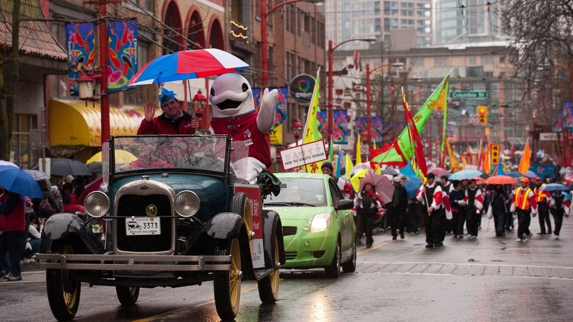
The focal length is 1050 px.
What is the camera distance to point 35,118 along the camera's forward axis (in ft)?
101

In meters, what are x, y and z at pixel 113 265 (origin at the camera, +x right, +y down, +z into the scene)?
(-1.48, 0.90, 9.03)

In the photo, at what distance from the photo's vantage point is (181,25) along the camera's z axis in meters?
41.7

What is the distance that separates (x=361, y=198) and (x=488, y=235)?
7061mm

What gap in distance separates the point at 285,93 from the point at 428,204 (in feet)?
45.1

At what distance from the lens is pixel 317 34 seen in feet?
248

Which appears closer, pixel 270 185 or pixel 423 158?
pixel 270 185

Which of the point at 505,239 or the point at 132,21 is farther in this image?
the point at 505,239

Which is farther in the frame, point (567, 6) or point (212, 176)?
point (567, 6)

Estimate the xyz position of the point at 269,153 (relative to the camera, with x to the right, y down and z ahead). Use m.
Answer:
(-0.19, -0.09, 11.73)

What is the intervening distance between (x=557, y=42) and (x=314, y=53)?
3694 centimetres

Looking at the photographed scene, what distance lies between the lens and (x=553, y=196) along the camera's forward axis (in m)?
33.0

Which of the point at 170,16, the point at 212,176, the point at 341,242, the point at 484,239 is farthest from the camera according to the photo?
the point at 170,16

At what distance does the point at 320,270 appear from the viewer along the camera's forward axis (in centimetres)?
1692

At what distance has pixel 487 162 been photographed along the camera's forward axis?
53993mm

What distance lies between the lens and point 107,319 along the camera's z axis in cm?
993

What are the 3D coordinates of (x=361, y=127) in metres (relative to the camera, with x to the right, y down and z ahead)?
(4.68, -2.08, 65.60)

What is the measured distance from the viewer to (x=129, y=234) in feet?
30.7

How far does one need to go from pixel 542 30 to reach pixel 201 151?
1050 inches

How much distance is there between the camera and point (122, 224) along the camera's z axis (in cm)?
940

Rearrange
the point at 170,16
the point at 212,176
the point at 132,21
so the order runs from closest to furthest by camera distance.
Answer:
1. the point at 212,176
2. the point at 132,21
3. the point at 170,16

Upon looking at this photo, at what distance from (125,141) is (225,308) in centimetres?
199

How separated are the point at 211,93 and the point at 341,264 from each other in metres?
5.33
